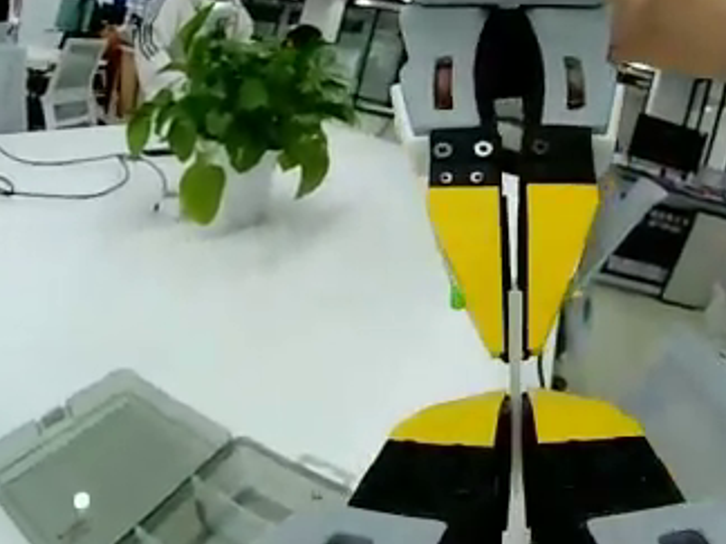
Of the two, pixel column 370, row 368 and pixel column 664, row 144, which is closest to the camera?
(a) pixel column 370, row 368 (b) pixel column 664, row 144
(a)
Give the depth of pixel column 597, row 126 relative to the camera.
(a) 278 mm (b) 607 mm (c) 1326 mm (d) 127 mm
(d)
In terms of depth, which comes first from the camera: pixel column 579, row 211 or pixel column 684, row 258?
(a) pixel column 579, row 211 (b) pixel column 684, row 258
(a)
Measure how far pixel column 597, row 126 and pixel column 579, row 211 are from each other.
(a) 33 mm (b) 16 mm
(a)
checking depth order, pixel column 413, row 233 or pixel column 693, row 146 nearer the camera?
(a) pixel column 693, row 146 (b) pixel column 413, row 233
(b)
How far are pixel column 684, row 258 and pixel column 413, row 233 from each other?
(a) 2346 mm (b) 3783 mm (c) 1454 mm
(a)
